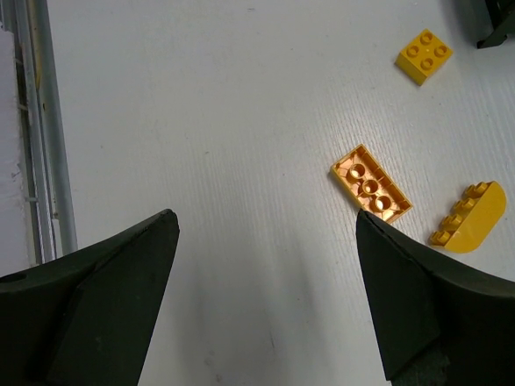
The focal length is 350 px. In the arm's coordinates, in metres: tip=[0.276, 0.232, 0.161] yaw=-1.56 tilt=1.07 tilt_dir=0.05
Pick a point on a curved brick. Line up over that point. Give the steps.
Curved brick: at (470, 217)
Going straight down, the gripper lands at: (285, 231)
Gap right in the image ≈ 0.138 m
Gap up in the image ≈ 0.010 m
Image right, in the arm's axes = (cos(yaw), sin(yaw)) = (cos(-1.56), sin(-1.56)) = (0.011, -1.000)
Image up, in the arm's axes = (-sin(yaw), cos(yaw)) = (1.000, 0.011)
Move = gap right × image right + gap up × image up = 0.138 × (0.011, -1.000) + 0.010 × (1.000, 0.011) = (0.012, -0.138) m
Target = tip + move = (0.276, 0.232) + (0.012, -0.138) = (0.288, 0.094) m
Length of the move = √(0.012² + (-0.138)²) = 0.139 m
Lined up to begin with (within 0.02 m)? 0.139 ≥ 0.02, so no
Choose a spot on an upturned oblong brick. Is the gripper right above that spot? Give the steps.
Upturned oblong brick: at (372, 183)
Going straight down, the gripper lands at: (285, 231)
Gap right in the image ≈ 0.070 m
Gap up in the image ≈ 0.037 m
Image right, in the arm's axes = (cos(yaw), sin(yaw)) = (cos(-1.56), sin(-1.56)) = (0.011, -1.000)
Image up, in the arm's axes = (-sin(yaw), cos(yaw)) = (1.000, 0.011)
Move = gap right × image right + gap up × image up = 0.070 × (0.011, -1.000) + 0.037 × (1.000, 0.011) = (0.038, -0.070) m
Target = tip + move = (0.276, 0.232) + (0.038, -0.070) = (0.314, 0.162) m
Length of the move = √(0.038² + (-0.070)²) = 0.080 m
Lined up (within 0.02 m)? 0.080 ≥ 0.02, so no
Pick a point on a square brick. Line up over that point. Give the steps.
Square brick: at (423, 55)
Going straight down, the gripper lands at: (285, 231)
Gap right in the image ≈ 0.116 m
Gap up in the image ≈ 0.145 m
Image right, in the arm's axes = (cos(yaw), sin(yaw)) = (cos(-1.56), sin(-1.56)) = (0.011, -1.000)
Image up, in the arm's axes = (-sin(yaw), cos(yaw)) = (1.000, 0.011)
Move = gap right × image right + gap up × image up = 0.116 × (0.011, -1.000) + 0.145 × (1.000, 0.011) = (0.146, -0.114) m
Target = tip + move = (0.276, 0.232) + (0.146, -0.114) = (0.422, 0.118) m
Length of the move = √(0.146² + (-0.114)²) = 0.185 m
Lined up to begin with (within 0.02 m)? 0.185 ≥ 0.02, so no
